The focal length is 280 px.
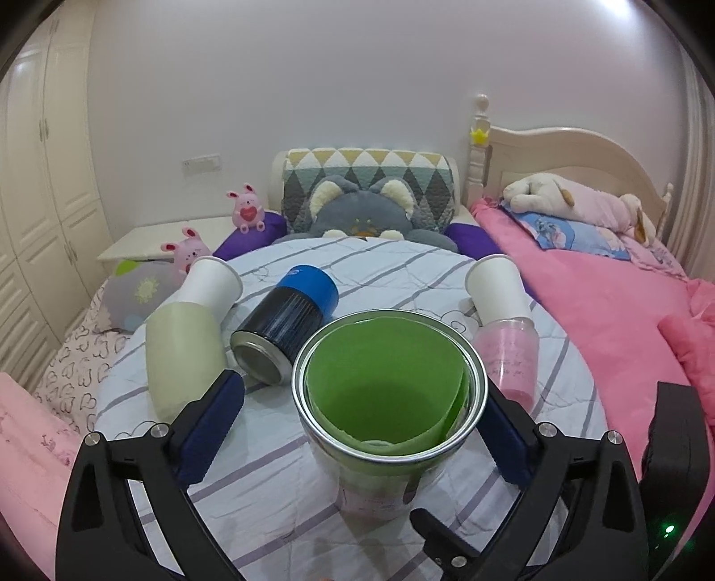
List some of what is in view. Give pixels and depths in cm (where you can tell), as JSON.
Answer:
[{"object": "pale green cup", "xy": [182, 352], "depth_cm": 17.7}, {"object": "blue cap", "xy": [311, 288], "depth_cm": 25.8}, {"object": "round table", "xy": [268, 483], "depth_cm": 15.6}, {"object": "pink bed", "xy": [626, 312]}]

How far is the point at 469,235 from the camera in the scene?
0.853m

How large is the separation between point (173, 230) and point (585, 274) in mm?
1821

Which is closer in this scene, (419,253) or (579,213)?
(419,253)

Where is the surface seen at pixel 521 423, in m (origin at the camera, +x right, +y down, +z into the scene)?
(0.055, 0.042, 0.069)

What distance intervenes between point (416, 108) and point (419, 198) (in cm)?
42.1

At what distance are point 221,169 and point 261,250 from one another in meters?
1.015

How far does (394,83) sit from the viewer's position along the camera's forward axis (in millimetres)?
878

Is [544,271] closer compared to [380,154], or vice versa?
[544,271]

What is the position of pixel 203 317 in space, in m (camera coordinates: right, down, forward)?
(-0.128, 0.020, 0.215)

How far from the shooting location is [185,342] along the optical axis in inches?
7.23

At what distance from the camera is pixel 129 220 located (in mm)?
1302

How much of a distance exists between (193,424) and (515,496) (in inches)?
8.30

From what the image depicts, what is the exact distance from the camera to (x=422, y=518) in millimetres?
109

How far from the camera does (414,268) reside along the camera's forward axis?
1.279 feet

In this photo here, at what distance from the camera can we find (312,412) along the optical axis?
0.254 feet

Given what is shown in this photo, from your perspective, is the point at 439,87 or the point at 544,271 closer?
the point at 544,271

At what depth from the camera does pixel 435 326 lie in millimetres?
107
